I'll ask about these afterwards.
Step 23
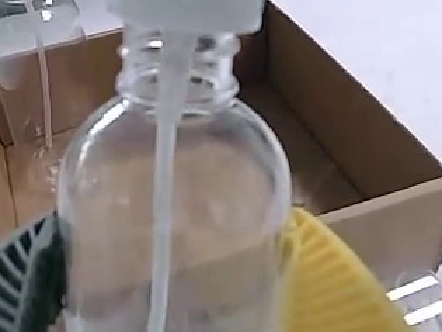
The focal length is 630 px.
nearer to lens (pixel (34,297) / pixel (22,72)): pixel (34,297)
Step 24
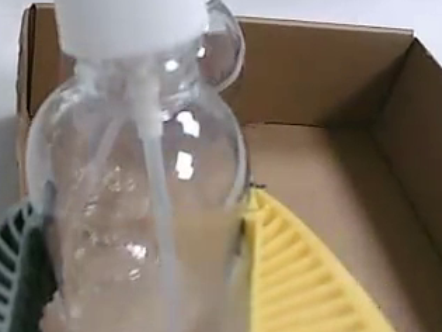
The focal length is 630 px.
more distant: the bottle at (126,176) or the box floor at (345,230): box floor
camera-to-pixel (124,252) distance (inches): 4.4
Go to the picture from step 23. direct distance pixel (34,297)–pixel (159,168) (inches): 1.1
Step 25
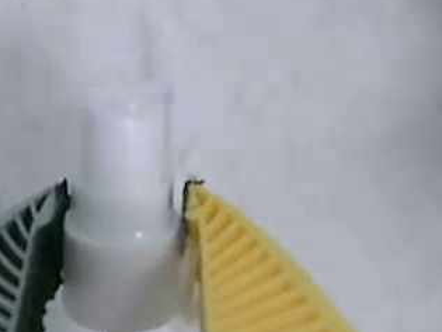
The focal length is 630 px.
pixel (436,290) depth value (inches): 6.5
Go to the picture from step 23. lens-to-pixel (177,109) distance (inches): 3.9
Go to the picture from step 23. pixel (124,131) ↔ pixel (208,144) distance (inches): 0.5
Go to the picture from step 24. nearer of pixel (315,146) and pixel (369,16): pixel (315,146)
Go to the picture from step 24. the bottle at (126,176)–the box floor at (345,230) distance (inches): 6.9
